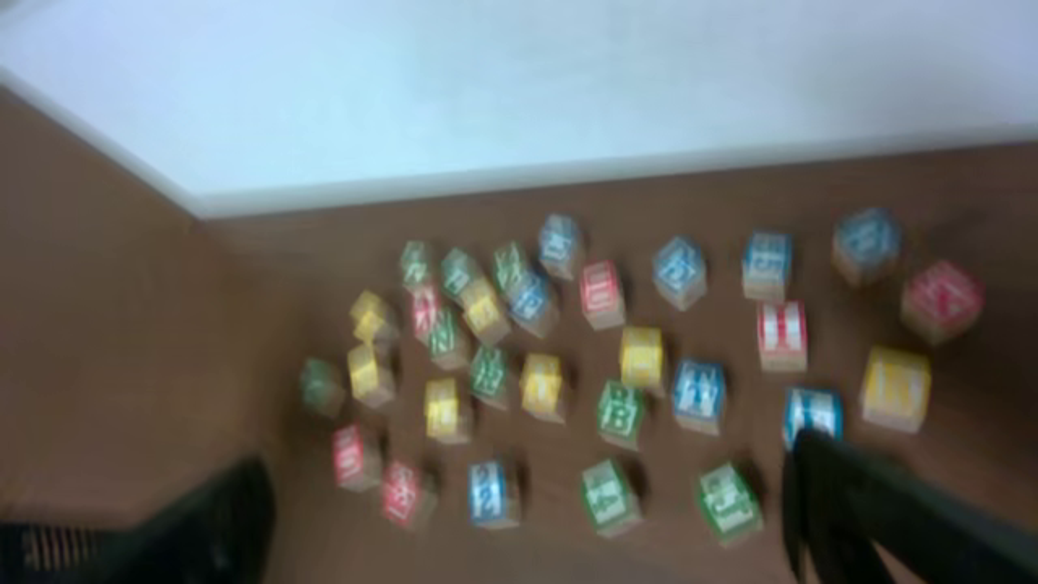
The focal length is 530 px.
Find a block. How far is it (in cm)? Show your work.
Position in the image: (896, 391)
Endpoints: (889, 428), (904, 353)
Size in pixels = sqrt((904 - 889)^2 + (428 - 353)^2) = 76 px
Physical size: about 4.8 cm
Depth = focal length * physical size / size in pixels = 530 * 4.8 / 76 = 33.5 cm
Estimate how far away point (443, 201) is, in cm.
63.7
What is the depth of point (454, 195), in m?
0.63
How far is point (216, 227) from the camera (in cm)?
86.5
